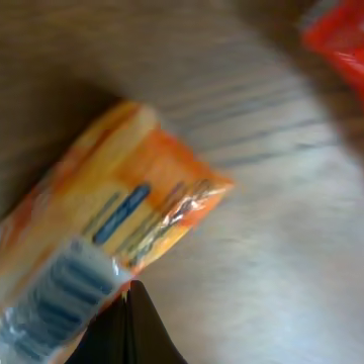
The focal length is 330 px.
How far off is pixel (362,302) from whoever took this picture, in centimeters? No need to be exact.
19
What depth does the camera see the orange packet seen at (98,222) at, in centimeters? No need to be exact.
7
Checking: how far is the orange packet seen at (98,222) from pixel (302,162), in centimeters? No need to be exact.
9
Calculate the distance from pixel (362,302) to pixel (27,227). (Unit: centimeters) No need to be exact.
19
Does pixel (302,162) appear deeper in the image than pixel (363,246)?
nope
